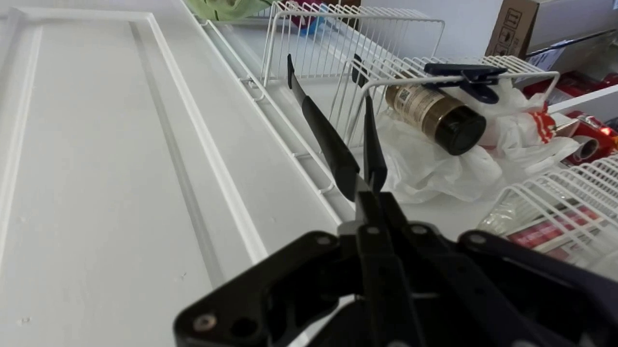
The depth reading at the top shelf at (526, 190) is 220 mm.
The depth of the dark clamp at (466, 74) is 331 mm.
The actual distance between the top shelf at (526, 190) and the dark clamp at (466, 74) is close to 153 mm.
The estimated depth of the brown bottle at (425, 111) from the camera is 341 mm.
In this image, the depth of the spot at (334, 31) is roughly 786 mm.
